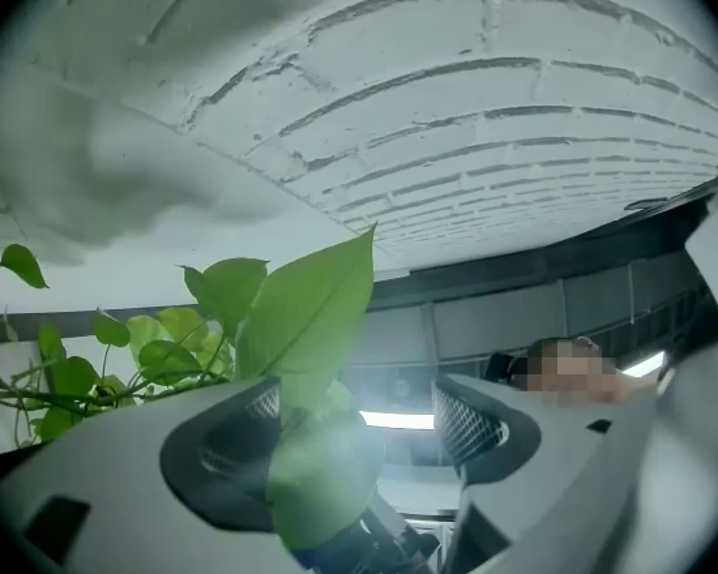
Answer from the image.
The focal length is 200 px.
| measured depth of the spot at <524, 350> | 1.58 meters |
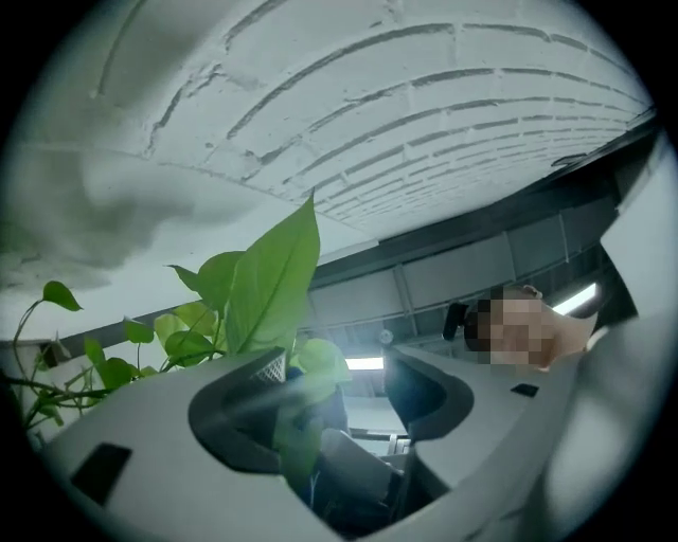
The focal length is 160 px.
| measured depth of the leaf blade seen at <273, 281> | 0.14 meters |
